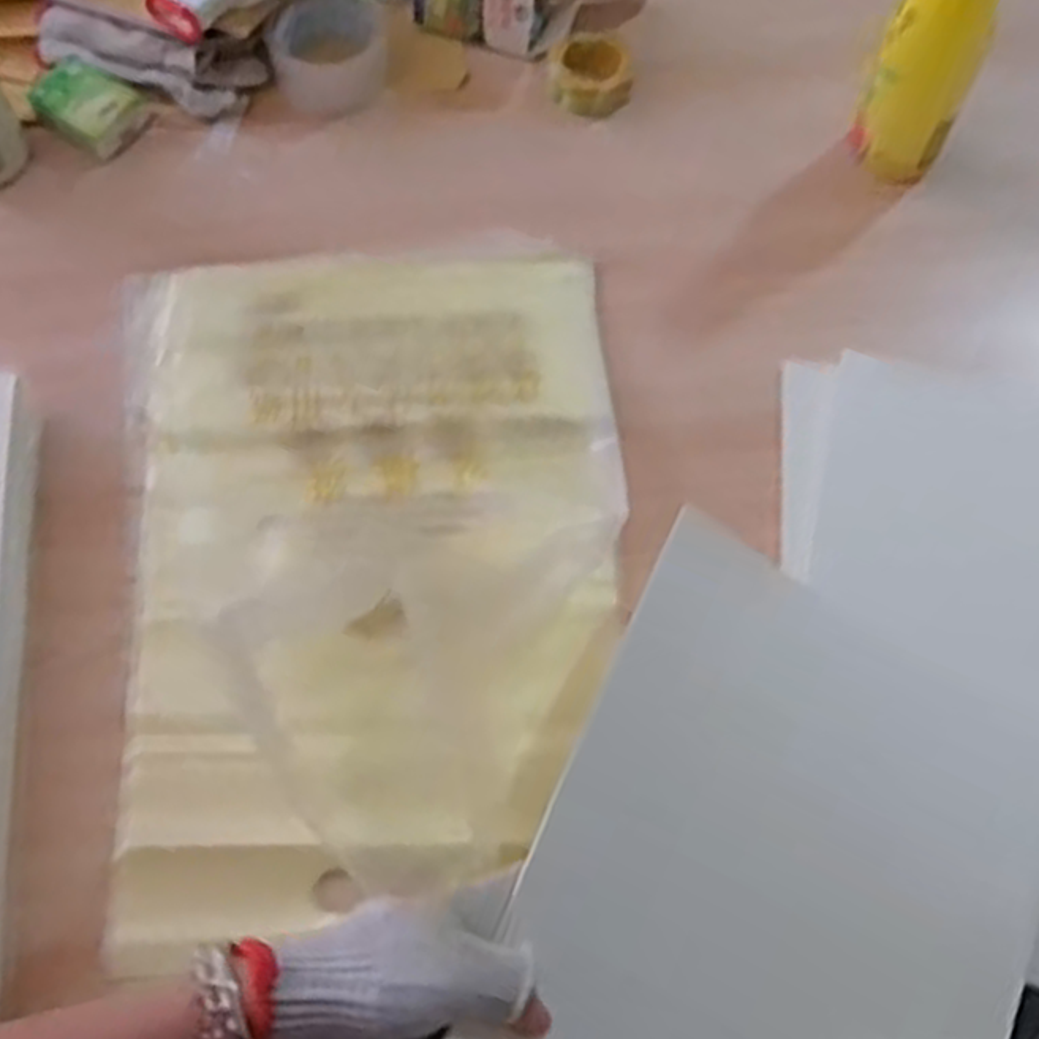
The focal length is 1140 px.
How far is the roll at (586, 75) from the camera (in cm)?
87.8
